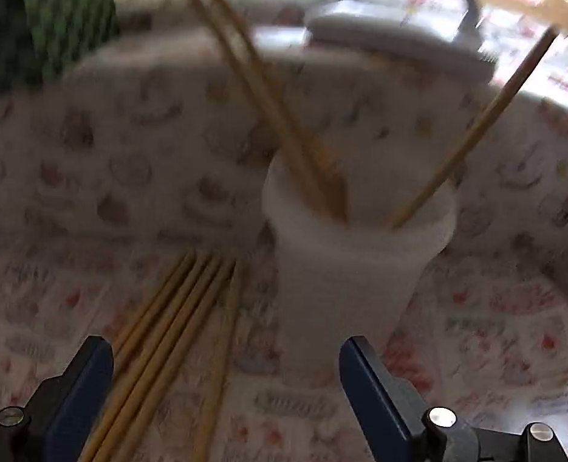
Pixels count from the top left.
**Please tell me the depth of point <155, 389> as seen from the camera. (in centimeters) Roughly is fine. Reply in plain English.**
The depth is 19cm.

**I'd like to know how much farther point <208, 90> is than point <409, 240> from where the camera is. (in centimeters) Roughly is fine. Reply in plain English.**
Just about 6cm.

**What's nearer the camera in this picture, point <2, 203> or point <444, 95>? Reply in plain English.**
Should be point <444, 95>.

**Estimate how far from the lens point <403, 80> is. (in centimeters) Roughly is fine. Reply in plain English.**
About 21cm from the camera.

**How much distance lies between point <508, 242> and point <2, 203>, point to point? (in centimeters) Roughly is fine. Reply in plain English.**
My estimate is 45cm.

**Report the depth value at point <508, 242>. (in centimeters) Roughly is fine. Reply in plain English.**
It's roughly 28cm from the lens.

